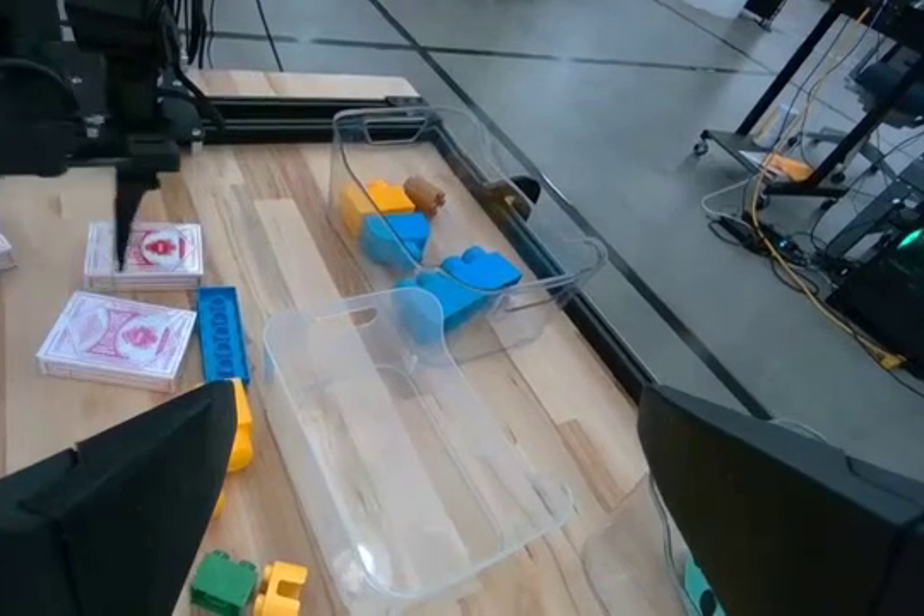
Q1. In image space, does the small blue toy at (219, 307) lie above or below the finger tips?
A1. The small blue toy at (219, 307) appears above the finger tips in the image.

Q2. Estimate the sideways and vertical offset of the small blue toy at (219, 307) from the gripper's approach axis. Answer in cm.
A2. It's 14.8cm left and 10.2cm down.

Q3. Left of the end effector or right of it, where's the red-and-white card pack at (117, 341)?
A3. It's left for the red-and-white card pack at (117, 341).

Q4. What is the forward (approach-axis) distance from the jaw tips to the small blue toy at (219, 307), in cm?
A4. About 33.1cm, forward only.

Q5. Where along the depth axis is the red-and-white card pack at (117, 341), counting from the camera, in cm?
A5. It's about 40.5cm away.

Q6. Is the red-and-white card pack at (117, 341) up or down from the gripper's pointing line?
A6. The gripper should go down.

